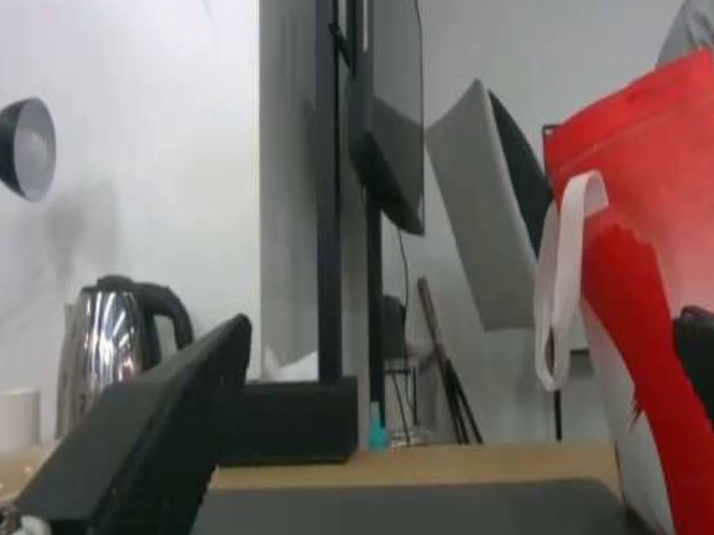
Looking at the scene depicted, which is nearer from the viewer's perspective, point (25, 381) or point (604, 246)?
point (604, 246)

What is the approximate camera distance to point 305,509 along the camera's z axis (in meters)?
0.61

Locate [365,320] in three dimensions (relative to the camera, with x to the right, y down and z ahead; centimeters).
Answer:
(3.1, 11.8, 153.0)

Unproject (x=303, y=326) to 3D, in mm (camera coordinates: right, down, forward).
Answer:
(-112, 99, 1183)

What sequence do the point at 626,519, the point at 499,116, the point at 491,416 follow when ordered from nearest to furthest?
the point at 626,519 → the point at 499,116 → the point at 491,416

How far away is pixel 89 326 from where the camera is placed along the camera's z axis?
0.91 meters

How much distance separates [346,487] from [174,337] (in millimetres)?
408

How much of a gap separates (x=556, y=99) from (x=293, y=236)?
7.809ft

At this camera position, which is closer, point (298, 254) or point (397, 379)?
point (298, 254)

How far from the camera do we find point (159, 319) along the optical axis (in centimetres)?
100.0

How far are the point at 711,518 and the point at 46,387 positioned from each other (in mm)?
1133

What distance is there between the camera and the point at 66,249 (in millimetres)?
1084

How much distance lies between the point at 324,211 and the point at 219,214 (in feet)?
0.68

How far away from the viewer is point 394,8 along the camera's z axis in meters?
1.20

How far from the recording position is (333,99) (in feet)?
3.61

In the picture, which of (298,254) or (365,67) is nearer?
(365,67)

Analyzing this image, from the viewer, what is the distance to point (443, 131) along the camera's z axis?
1.98 metres

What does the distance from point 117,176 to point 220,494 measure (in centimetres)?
57.8

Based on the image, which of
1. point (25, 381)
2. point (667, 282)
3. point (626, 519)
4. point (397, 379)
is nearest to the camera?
point (667, 282)

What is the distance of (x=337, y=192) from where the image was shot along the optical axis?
1.10 meters

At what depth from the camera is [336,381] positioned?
90.8 cm

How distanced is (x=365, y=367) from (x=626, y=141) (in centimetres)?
118.8

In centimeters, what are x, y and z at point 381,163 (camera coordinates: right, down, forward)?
(5.4, -15.8, 107.0)
